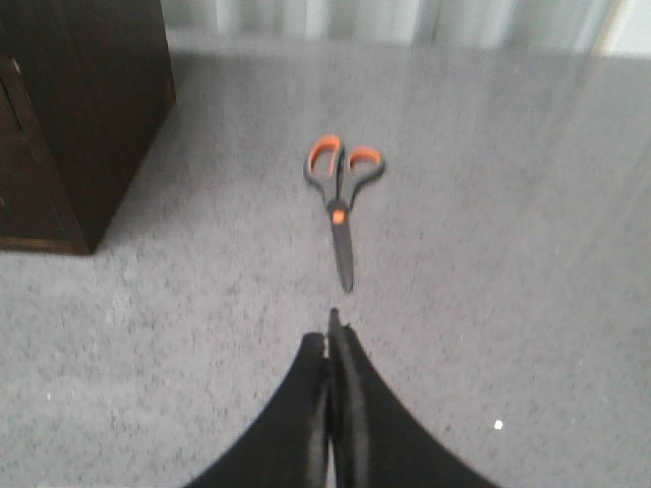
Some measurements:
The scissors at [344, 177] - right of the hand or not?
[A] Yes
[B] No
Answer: [A] Yes
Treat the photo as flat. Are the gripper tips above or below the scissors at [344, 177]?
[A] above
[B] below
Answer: [B] below
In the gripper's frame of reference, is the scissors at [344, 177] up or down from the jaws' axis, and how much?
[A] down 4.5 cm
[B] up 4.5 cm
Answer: [A] down 4.5 cm
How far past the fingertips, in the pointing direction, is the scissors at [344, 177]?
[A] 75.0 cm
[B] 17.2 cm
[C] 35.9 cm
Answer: [C] 35.9 cm
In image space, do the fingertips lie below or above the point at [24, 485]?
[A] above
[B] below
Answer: [A] above
